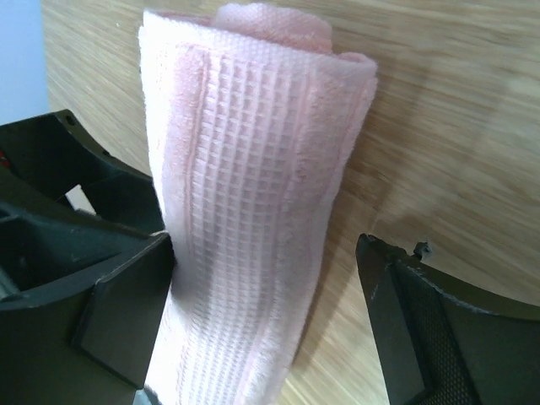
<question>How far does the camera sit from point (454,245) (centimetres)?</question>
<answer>12.9cm</answer>
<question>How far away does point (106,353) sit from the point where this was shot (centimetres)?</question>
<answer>8.9cm</answer>
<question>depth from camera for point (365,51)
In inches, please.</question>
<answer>5.6in</answer>
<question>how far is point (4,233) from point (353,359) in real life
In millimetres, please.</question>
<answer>181mm</answer>
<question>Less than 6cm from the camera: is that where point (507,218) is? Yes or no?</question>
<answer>No</answer>
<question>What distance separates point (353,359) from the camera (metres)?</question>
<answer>0.174m</answer>
